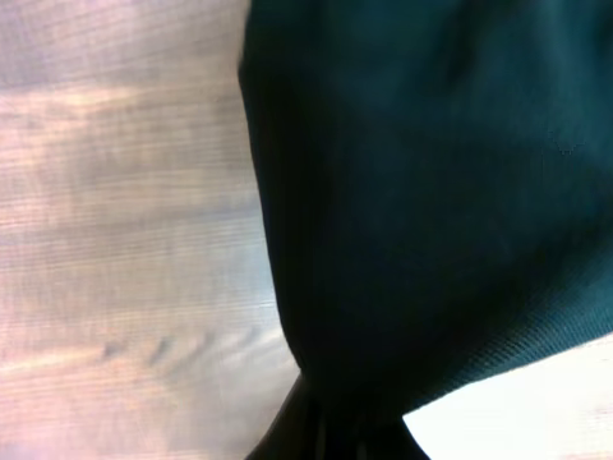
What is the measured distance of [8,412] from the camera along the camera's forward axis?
330 millimetres

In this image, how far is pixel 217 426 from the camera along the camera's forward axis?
1.074 ft

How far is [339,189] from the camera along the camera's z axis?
0.682 ft

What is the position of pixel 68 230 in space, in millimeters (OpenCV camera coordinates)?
(-135, 0, 247)

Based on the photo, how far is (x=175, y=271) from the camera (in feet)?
0.844

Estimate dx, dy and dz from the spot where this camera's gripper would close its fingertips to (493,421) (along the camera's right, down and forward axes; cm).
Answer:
(13.9, 11.6, 21.6)

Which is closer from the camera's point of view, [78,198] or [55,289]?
[78,198]

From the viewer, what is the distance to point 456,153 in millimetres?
206

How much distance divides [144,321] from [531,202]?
246mm

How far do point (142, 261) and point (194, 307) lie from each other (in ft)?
0.141

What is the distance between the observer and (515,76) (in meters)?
0.190

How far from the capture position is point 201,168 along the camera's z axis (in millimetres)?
223

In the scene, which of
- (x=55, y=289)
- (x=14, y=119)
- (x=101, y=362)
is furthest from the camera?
(x=101, y=362)

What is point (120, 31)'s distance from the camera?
7.62 inches

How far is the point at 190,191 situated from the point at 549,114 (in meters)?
0.190

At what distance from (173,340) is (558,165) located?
259mm

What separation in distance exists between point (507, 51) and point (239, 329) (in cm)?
22.2

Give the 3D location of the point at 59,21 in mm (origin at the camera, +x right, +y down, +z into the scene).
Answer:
(-110, -93, 194)

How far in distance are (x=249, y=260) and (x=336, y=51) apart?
12.5 centimetres

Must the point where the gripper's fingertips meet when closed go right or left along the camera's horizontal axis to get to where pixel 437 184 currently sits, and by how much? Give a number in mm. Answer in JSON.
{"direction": "right", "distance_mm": 60}

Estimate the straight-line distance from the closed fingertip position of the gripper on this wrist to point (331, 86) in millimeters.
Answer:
145

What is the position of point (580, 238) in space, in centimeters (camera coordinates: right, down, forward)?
(15.1, 0.5, 21.5)

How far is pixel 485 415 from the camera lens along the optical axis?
308 mm

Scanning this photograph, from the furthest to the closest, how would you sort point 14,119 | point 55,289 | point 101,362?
point 101,362 > point 55,289 > point 14,119

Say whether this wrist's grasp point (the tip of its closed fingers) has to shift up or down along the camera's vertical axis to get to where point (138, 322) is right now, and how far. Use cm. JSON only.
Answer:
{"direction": "down", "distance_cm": 2.6}

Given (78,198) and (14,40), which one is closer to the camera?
(14,40)

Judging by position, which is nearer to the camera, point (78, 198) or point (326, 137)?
point (326, 137)
